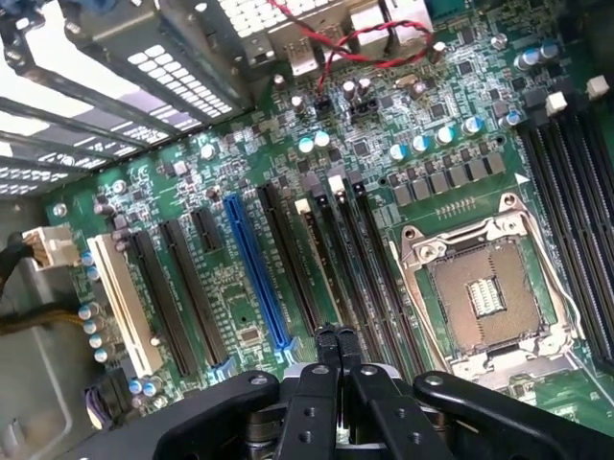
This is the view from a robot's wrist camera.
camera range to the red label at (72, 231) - Red label not visible.
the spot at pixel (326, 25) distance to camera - 0.19 m.
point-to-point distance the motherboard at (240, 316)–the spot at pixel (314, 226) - 0.07 m.
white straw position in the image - White straw not found.
